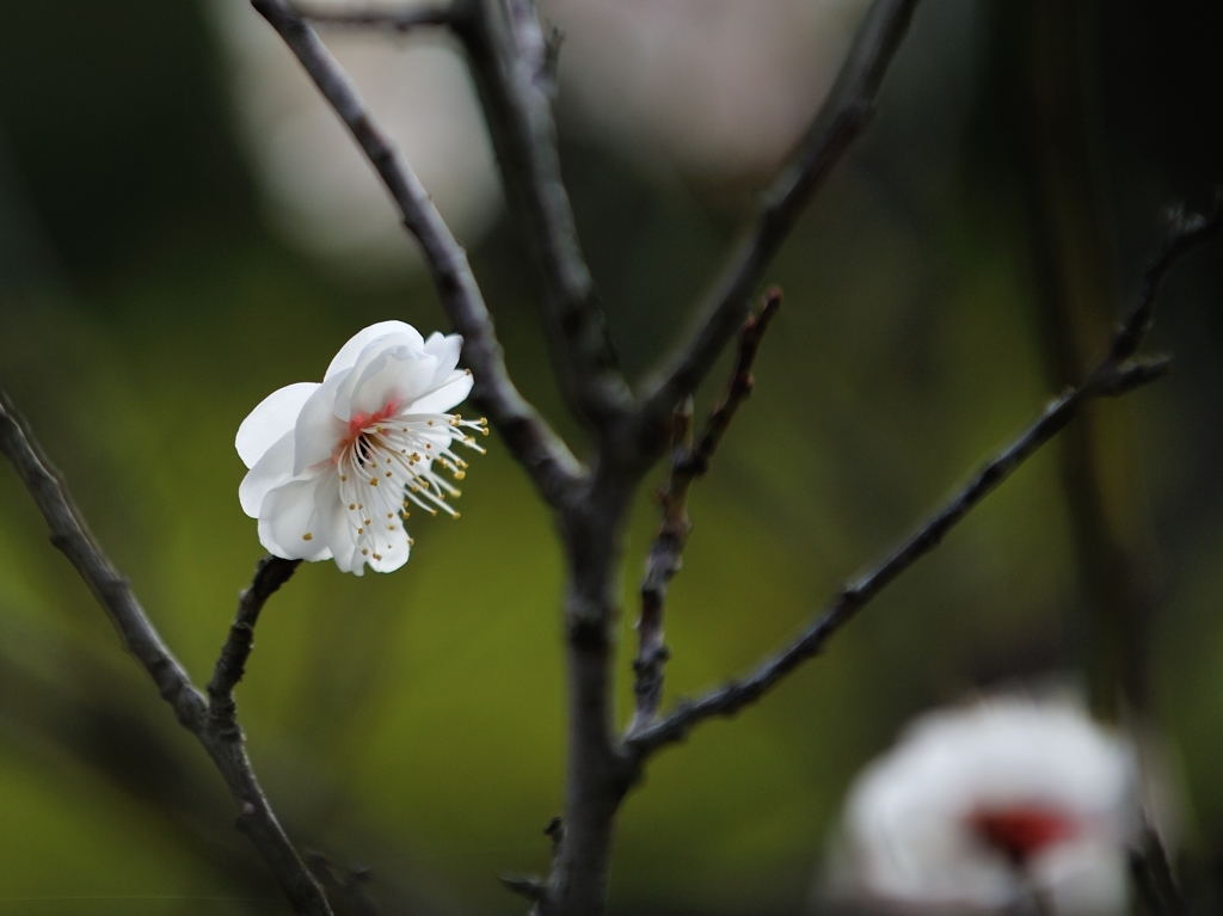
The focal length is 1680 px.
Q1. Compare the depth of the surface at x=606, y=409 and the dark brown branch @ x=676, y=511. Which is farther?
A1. The dark brown branch @ x=676, y=511 is the farther one.

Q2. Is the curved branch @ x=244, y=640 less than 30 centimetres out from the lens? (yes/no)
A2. yes

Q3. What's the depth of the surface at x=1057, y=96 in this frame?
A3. The camera is 18.2 centimetres from the surface at x=1057, y=96.

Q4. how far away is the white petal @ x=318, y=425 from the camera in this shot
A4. About 15.3 centimetres.

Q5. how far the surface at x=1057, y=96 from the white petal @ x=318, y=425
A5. About 8.8 centimetres apart.

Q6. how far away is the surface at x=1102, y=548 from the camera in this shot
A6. About 16.7 centimetres from the camera.

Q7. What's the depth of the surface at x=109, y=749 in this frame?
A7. Approximately 20.1 centimetres.

